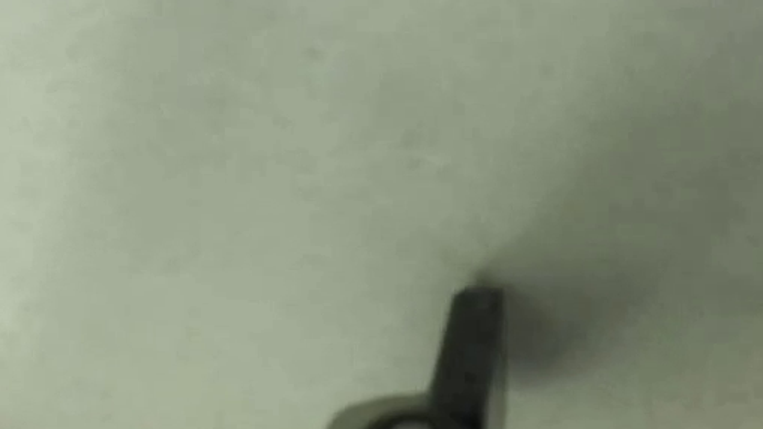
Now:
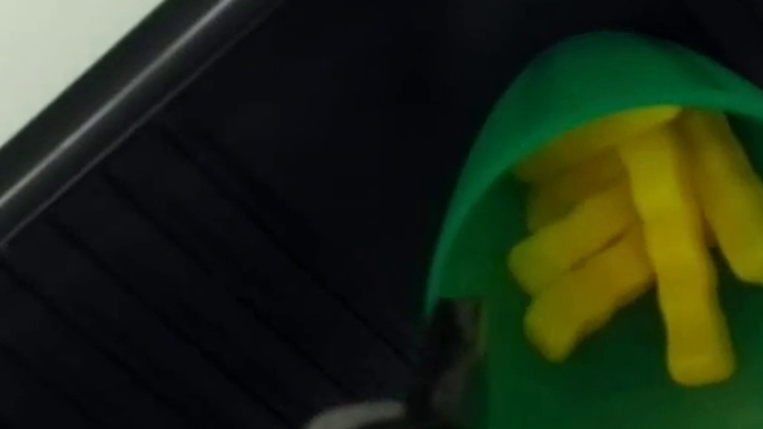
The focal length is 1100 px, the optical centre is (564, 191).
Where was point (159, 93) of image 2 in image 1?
out of view
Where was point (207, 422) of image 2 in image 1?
out of view
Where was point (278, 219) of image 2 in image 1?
out of view
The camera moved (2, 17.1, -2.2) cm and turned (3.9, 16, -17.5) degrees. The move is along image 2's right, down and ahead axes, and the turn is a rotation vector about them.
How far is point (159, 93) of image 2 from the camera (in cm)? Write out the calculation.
In image 1: out of view, so can't triangulate
Depth ≈ 21.5 cm
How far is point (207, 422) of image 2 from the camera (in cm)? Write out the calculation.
In image 1: out of view, so can't triangulate
Depth ≈ 27.4 cm
